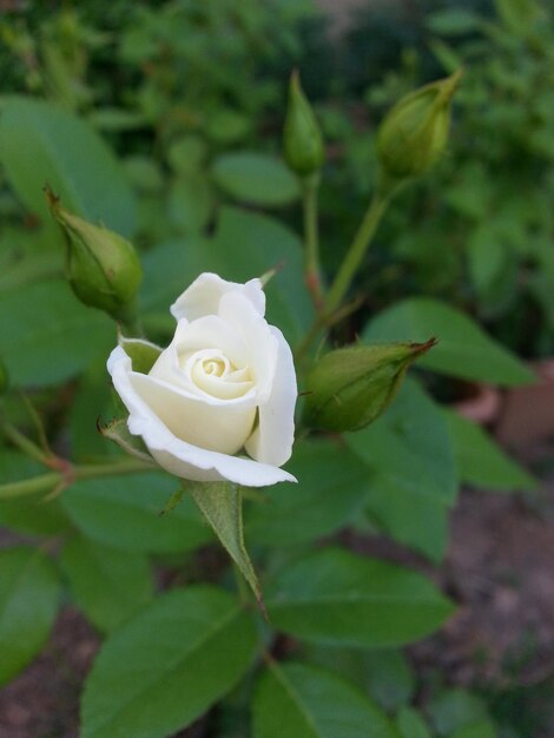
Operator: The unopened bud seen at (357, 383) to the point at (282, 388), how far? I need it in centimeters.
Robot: approx 3.9 centimeters
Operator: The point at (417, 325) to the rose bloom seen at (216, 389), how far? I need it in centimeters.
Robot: approx 17.4 centimeters
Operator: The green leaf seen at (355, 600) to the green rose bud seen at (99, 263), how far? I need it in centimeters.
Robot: approx 13.4 centimeters
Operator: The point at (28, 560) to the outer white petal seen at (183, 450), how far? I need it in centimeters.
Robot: approx 14.9 centimeters
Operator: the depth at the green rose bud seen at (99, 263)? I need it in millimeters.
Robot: Maybe 297 millimeters.
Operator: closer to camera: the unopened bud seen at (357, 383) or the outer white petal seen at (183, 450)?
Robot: The outer white petal is nearer the lens.
